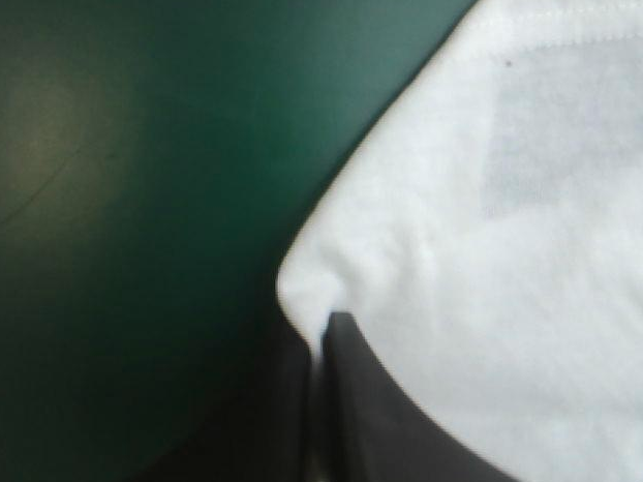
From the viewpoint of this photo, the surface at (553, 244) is 4 inches away.
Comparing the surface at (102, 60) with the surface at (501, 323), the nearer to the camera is the surface at (102, 60).
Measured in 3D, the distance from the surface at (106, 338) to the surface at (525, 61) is 4 inches.
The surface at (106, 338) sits 4 inches from the camera.
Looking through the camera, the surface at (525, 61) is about 4 inches away.
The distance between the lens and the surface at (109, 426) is 5 inches.
